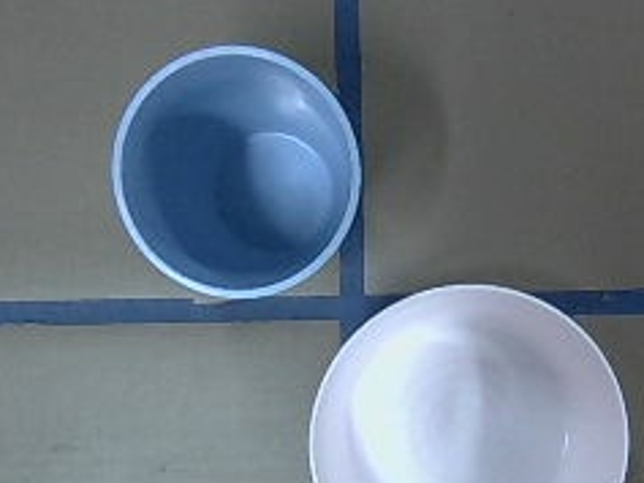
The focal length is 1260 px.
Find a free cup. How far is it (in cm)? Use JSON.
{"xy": [232, 169], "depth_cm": 50.2}
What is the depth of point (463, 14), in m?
0.50
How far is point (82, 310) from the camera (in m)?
0.51
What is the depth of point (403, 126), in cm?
50.2
